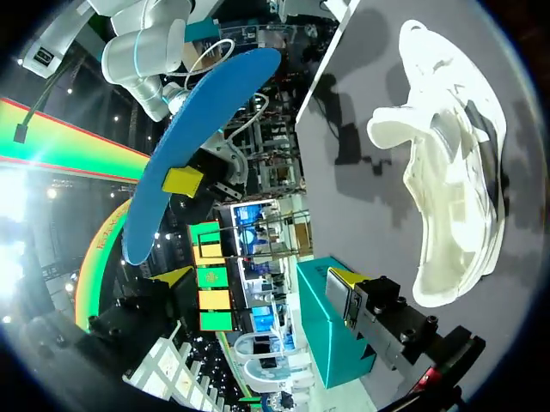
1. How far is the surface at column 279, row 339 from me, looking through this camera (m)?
4.314 m
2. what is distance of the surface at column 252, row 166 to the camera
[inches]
90.7 in
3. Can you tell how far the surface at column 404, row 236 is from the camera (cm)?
25.1 cm
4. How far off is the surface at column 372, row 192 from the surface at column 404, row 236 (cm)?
12.6 cm
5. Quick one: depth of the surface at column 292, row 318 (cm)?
430.7 cm
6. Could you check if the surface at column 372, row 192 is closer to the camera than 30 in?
yes
